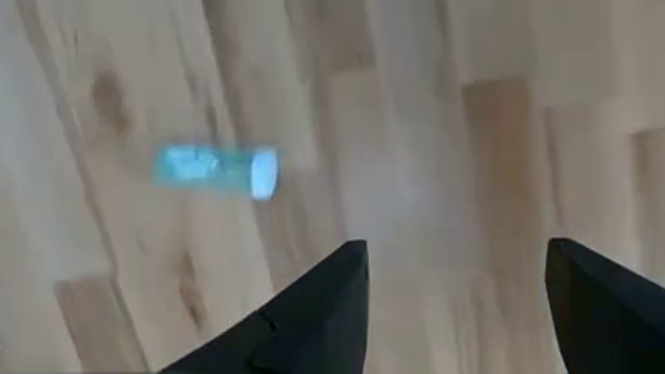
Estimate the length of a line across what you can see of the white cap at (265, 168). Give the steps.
Actual size ~ 3.1 cm
Opposite edges: (265, 147), (265, 199)
Apparent size = 199 - 147 = 52 px
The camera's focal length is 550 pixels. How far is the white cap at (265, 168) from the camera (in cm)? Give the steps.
Depth = focal length * actual size / apparent size = 550 * 3.1 / 52 = 32.8 cm
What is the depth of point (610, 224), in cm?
32.7
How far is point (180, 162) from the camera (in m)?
0.311
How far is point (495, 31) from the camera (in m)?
0.299
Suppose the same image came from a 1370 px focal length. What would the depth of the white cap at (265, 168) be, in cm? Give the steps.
Depth = focal length * actual size / apparent size = 1370 * 3.1 / 52 = 81.7 cm
